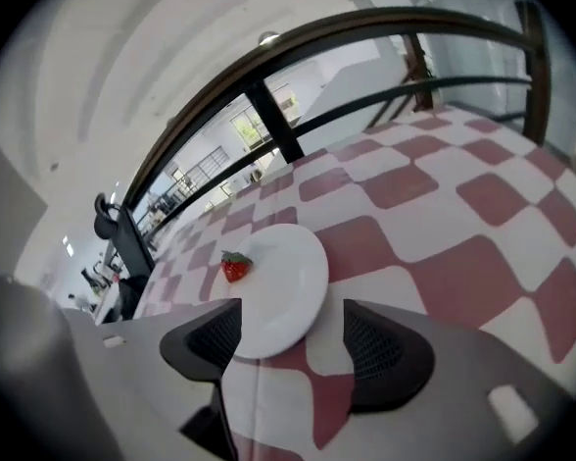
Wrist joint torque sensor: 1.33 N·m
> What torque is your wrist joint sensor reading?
1.33 N·m.
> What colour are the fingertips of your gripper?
Black.
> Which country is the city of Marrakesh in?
Morocco.
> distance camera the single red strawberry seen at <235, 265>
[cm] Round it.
18 cm
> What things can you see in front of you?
I can see a strawberry, a round plate, a checked surface, a dark railing and my gripper's fingers.
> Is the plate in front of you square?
No, it's round.
